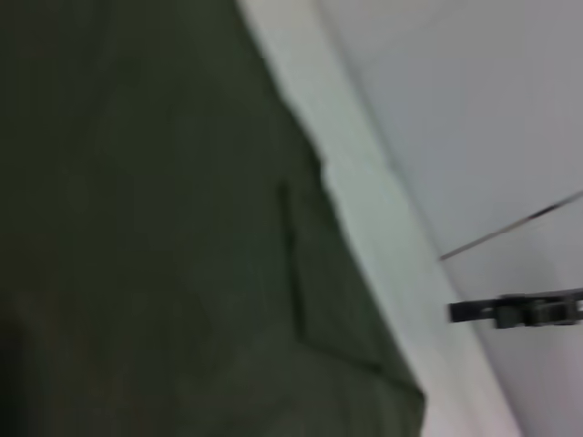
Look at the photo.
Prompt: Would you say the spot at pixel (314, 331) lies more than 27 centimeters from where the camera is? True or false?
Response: True

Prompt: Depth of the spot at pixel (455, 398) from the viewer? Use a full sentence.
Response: In this image, the depth of the spot at pixel (455, 398) is roughly 66.3 centimeters.

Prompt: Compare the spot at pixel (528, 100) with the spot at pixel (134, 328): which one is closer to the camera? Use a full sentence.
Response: Between the spot at pixel (528, 100) and the spot at pixel (134, 328), the one that comes first in depth is the spot at pixel (134, 328).

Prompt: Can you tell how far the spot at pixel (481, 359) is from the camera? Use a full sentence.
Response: The spot at pixel (481, 359) has a depth from the camera of 82.8 centimeters.

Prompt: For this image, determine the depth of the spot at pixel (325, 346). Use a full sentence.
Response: In this image, the depth of the spot at pixel (325, 346) is roughly 46.6 centimeters.

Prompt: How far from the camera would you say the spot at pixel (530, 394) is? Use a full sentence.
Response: The camera is separated from the spot at pixel (530, 394) by 85.5 centimeters.

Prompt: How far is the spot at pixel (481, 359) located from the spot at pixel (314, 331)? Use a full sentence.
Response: The real-world distance between the spot at pixel (481, 359) and the spot at pixel (314, 331) is approximately 46.5 centimeters.

